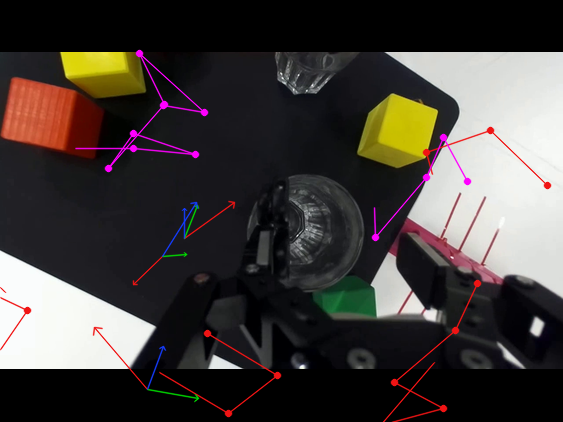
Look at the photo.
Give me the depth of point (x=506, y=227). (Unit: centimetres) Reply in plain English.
The depth of point (x=506, y=227) is 35.4 cm.
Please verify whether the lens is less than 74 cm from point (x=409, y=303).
Yes.
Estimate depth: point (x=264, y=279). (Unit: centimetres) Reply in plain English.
In this image, the depth of point (x=264, y=279) is roughly 11.2 cm.
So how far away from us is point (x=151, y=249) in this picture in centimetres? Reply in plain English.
The distance from the camera to point (x=151, y=249) is 30.3 cm.
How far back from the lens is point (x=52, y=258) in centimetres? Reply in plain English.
Point (x=52, y=258) is at a depth of 29.3 cm.
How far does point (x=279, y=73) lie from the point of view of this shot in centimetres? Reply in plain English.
From the look of it, point (x=279, y=73) is 30.6 cm from the camera.
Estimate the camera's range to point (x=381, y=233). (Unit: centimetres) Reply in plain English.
The distance from the camera to point (x=381, y=233) is 33.3 cm.
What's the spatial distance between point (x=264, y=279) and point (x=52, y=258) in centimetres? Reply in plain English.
The estimated distance from point (x=52, y=258) to point (x=264, y=279) is 28.0 cm.
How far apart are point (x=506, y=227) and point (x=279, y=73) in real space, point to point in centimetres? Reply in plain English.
As the crow flies, point (x=506, y=227) to point (x=279, y=73) is 31.5 cm.
